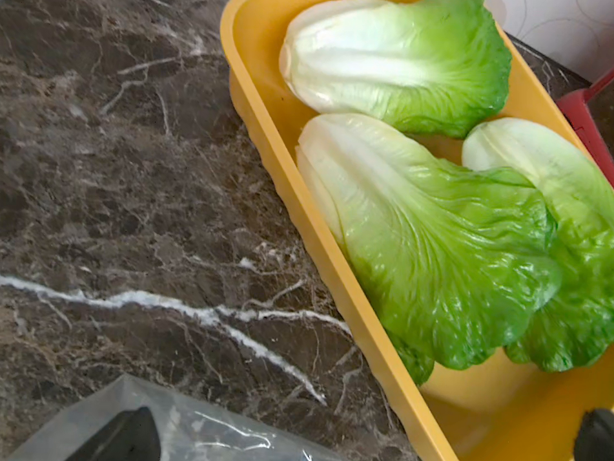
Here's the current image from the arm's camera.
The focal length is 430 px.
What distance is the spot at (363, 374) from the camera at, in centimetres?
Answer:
It's about 30.2 centimetres away.
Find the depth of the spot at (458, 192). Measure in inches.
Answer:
9.8 inches from the camera.
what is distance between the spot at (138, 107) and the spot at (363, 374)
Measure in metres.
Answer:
They're about 0.239 metres apart.
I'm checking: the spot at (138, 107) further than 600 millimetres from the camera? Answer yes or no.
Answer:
no
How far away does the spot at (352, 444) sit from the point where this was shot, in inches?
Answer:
I'd say 11.3 inches.
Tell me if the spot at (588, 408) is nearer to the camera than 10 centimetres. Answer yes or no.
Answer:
no
